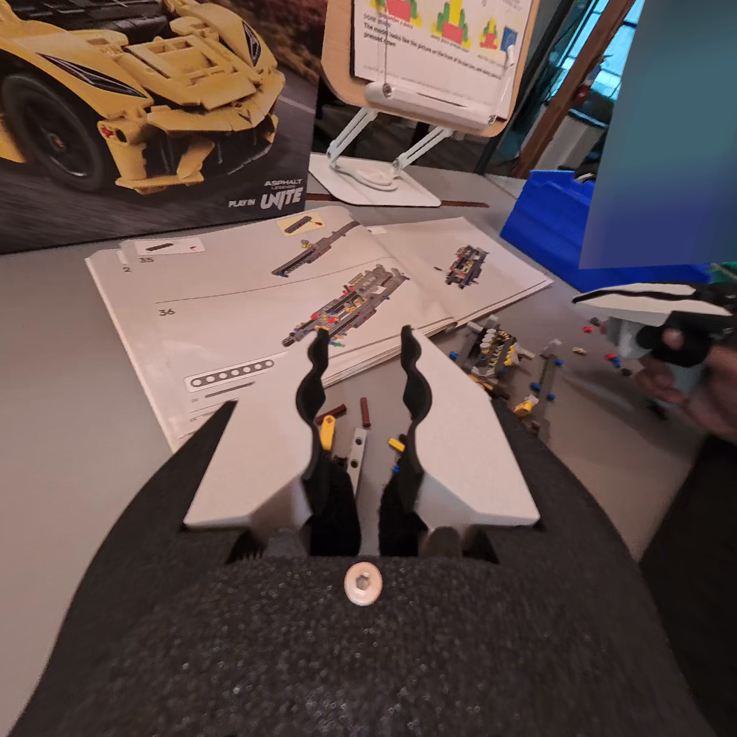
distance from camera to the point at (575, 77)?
320.4 cm.
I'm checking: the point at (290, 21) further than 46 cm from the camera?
Nope.
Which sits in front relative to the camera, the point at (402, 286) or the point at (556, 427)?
The point at (556, 427).
